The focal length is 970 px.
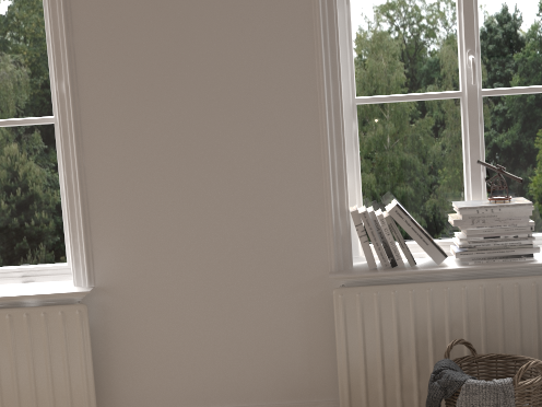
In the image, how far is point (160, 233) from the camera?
3824 millimetres

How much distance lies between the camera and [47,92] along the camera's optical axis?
3.99 m

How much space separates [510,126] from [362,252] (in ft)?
2.61

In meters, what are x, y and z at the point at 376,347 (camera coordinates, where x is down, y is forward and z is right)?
(0.56, 3.76, 0.41)

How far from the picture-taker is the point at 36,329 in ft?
12.5

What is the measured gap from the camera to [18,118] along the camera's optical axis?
400 centimetres

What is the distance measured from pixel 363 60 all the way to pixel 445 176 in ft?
1.91

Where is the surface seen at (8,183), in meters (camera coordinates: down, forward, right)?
(-0.08, 4.04, -1.08)

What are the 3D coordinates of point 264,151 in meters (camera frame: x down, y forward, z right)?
(-0.20, 3.77, -0.02)

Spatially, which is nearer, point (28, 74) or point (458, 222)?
point (458, 222)

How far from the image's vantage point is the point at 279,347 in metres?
3.85

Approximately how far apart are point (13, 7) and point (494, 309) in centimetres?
226

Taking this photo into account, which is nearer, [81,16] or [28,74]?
[81,16]

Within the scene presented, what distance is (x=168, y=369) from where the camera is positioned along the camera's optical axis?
3887 mm

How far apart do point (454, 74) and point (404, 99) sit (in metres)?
0.22

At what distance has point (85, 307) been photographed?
380 cm

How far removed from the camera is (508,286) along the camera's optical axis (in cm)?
370

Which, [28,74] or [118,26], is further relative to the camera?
[28,74]

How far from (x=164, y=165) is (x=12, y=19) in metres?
0.88

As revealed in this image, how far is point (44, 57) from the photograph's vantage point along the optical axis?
156 inches

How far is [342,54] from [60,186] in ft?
4.16
